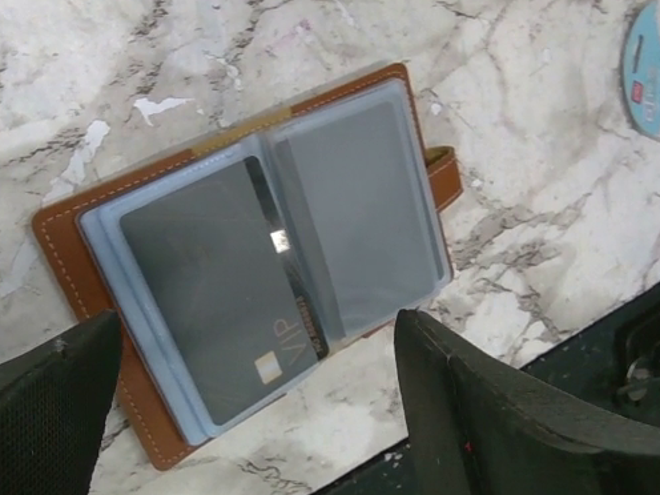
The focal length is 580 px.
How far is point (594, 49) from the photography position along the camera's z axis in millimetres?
327

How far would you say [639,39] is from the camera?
0.347 meters

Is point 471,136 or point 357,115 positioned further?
point 471,136

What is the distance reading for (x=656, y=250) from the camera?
1.308 feet

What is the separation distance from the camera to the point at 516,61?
11.49 inches

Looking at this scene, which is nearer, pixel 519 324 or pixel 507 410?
pixel 507 410

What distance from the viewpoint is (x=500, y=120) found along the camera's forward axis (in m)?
0.291

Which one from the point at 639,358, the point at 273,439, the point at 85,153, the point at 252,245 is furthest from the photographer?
the point at 639,358

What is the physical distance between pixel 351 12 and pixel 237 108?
0.064 metres

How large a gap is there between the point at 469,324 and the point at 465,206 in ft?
0.199

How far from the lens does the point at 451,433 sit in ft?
0.349

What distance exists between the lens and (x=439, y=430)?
11.4cm

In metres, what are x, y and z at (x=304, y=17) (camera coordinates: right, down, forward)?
(-0.010, -0.087, 0.219)

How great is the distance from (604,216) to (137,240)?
11.25 inches

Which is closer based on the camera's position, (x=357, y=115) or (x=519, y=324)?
(x=357, y=115)

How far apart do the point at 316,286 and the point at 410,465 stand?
0.405 feet

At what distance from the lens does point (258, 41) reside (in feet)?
0.687

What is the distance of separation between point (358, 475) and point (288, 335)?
0.095 metres

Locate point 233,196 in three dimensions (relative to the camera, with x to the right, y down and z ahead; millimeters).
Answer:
(-34, -18, 199)

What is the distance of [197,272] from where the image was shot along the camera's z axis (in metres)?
0.194

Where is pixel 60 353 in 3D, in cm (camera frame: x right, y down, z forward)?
(-5.1, 2.0, 10.6)

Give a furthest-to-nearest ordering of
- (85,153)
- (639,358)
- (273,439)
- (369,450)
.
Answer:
(639,358) > (369,450) > (273,439) > (85,153)

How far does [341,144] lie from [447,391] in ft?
0.433
